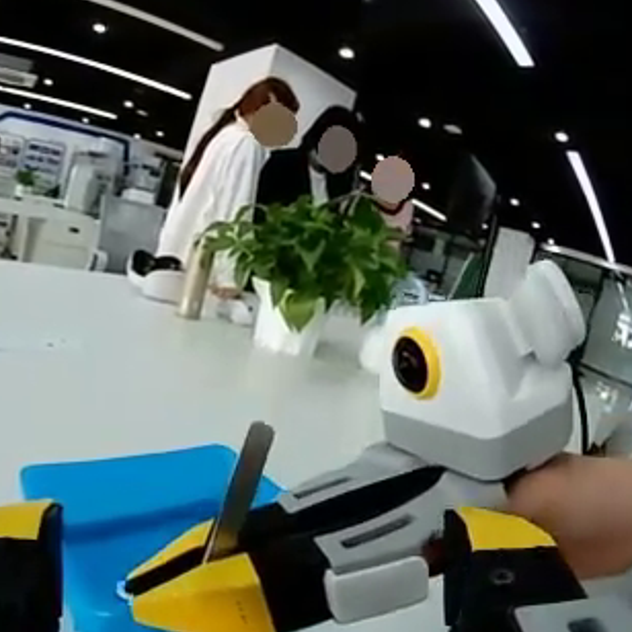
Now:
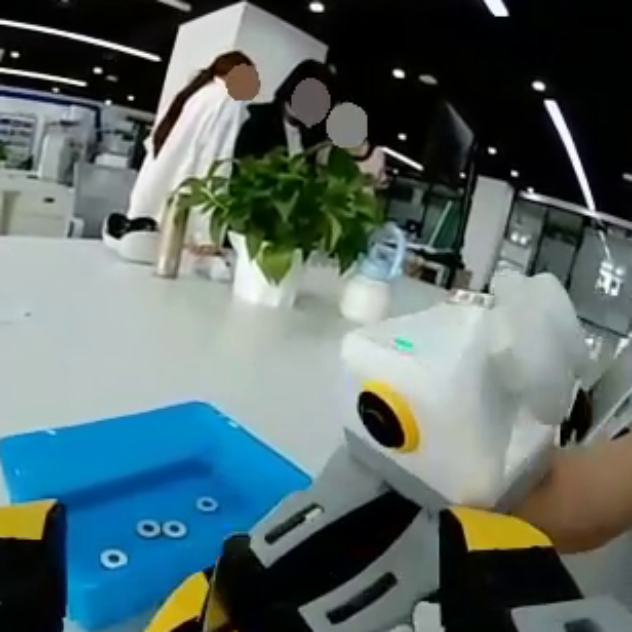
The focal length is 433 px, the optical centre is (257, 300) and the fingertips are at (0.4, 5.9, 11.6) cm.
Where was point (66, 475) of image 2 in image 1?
[86, 506]
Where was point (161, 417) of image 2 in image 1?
[181, 457]
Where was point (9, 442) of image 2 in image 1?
[31, 471]
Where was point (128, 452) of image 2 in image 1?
[148, 489]
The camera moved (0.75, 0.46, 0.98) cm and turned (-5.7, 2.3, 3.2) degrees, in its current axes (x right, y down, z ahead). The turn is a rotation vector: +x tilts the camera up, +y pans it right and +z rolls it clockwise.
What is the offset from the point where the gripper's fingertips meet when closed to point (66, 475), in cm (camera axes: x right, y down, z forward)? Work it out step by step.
Match in image 1: (86, 506)
Lens distortion: too large to triangulate
Depth by eye ≈ 25.1 cm
Right of the camera ≈ -12.7 cm
Down from the camera ≈ 11.6 cm
From the fingertips = (right, down, depth) - fingertips = (-12.7, 11.6, 25.1) - (0.4, 5.9, 11.6) = (-13.1, 5.7, 13.5) cm
Would closing now pinch that exact spot? no
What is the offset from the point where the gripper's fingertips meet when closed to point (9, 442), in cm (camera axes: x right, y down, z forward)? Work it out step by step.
Match in image 1: (31, 471)
Lens distortion: too large to triangulate
Depth by eye ≈ 21.9 cm
Right of the camera ≈ -14.9 cm
Down from the camera ≈ 8.5 cm
From the fingertips = (right, down, depth) - fingertips = (-14.9, 8.5, 21.9) - (0.4, 5.9, 11.6) = (-15.3, 2.6, 10.3) cm
Would closing now pinch that exact spot? no
